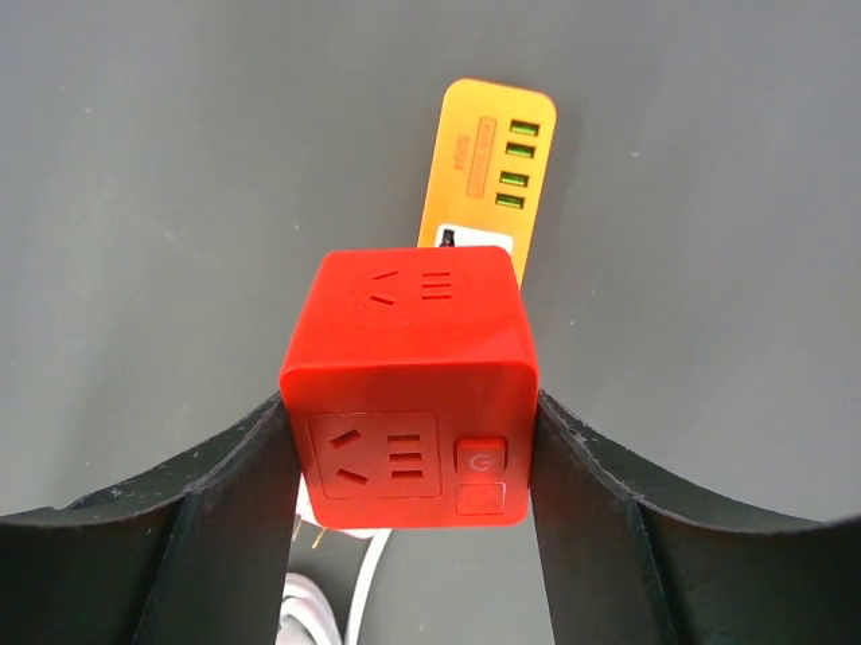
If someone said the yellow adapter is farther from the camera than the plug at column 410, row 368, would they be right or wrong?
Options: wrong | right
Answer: right
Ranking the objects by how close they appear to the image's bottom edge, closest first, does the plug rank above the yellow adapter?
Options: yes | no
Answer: yes
